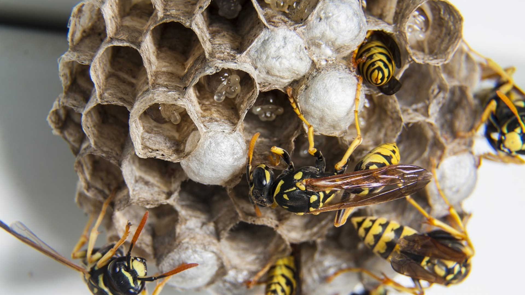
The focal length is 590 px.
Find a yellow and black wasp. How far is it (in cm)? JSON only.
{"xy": [325, 183], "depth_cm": 5.1}
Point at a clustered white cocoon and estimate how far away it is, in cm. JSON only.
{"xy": [330, 102], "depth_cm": 4.9}
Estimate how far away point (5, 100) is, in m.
0.06
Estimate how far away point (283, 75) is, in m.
0.05
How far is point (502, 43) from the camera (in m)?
0.07
